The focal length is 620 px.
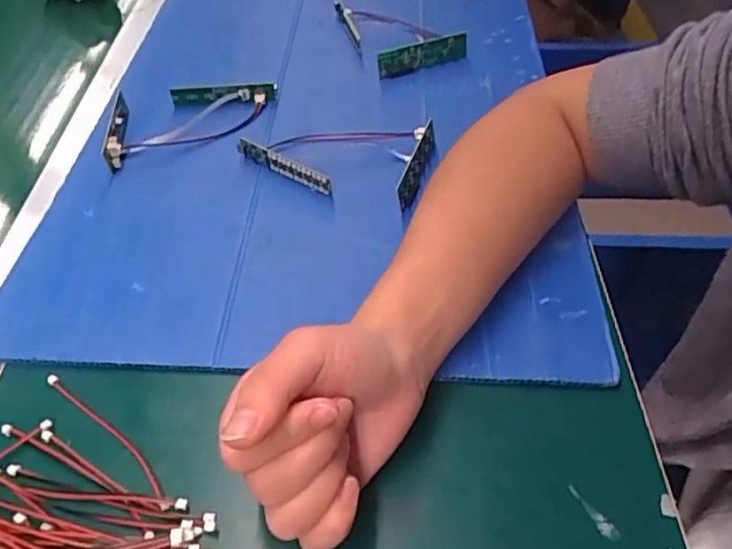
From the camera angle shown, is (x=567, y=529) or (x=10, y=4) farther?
(x=10, y=4)

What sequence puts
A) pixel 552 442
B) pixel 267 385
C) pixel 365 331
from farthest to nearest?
pixel 552 442 → pixel 365 331 → pixel 267 385

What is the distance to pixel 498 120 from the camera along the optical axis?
0.384 m

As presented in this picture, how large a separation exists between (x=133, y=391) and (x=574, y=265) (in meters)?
0.267

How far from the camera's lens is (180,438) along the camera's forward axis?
1.054 ft

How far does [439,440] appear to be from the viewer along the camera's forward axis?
31.4 centimetres

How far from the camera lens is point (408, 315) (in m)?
0.296

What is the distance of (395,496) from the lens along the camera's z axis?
0.969ft

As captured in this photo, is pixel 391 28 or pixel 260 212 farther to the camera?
pixel 391 28

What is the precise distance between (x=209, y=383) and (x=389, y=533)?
0.125 m

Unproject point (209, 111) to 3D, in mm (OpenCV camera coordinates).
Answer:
(-123, -128, 490)

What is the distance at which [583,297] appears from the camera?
0.365 m

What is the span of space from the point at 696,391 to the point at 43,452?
1.231ft

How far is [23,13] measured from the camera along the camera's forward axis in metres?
1.020

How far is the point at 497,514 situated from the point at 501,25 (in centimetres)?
45.2

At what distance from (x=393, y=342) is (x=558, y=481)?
0.348ft

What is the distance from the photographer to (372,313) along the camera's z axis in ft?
0.983

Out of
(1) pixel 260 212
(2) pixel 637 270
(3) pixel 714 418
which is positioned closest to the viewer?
(3) pixel 714 418

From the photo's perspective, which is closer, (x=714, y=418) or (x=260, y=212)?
(x=714, y=418)

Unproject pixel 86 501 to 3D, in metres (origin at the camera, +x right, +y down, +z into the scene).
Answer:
(-0.133, 0.108, 0.297)

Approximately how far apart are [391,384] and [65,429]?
0.574ft

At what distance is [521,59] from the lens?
553 millimetres

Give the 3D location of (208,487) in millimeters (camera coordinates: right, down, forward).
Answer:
(-75, 102, 299)
